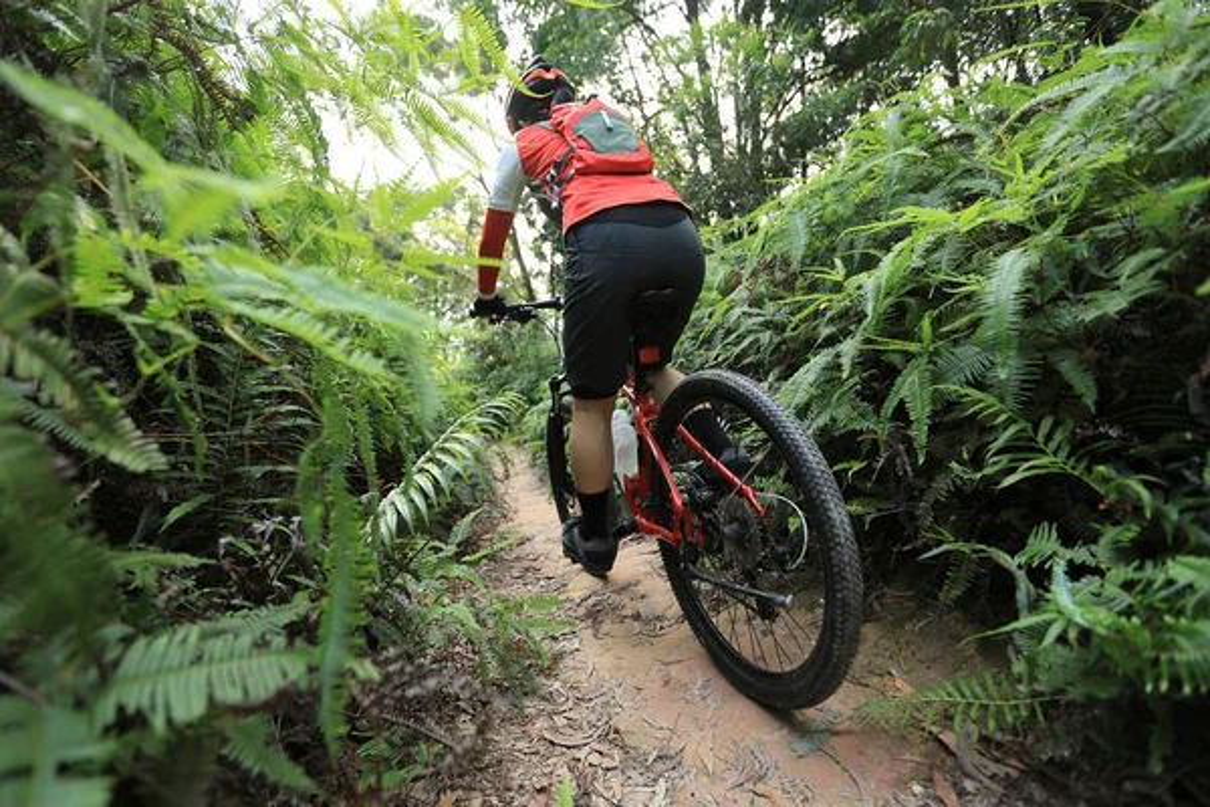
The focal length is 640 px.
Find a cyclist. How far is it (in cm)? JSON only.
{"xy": [599, 287], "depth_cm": 168.2}
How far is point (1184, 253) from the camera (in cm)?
119.7
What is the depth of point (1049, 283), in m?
1.440
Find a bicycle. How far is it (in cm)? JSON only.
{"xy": [733, 525], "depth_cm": 166.6}
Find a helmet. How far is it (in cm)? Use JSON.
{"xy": [539, 89], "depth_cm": 196.2}
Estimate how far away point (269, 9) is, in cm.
137.3
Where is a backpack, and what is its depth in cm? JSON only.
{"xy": [593, 144], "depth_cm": 176.4}
